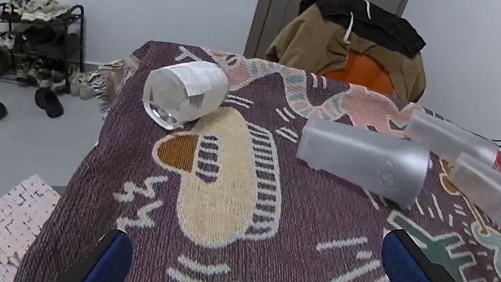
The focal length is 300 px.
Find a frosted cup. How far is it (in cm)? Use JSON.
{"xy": [391, 166], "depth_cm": 31.0}
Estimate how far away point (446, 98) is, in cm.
121.8
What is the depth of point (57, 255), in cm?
15.9
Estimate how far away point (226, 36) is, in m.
1.678
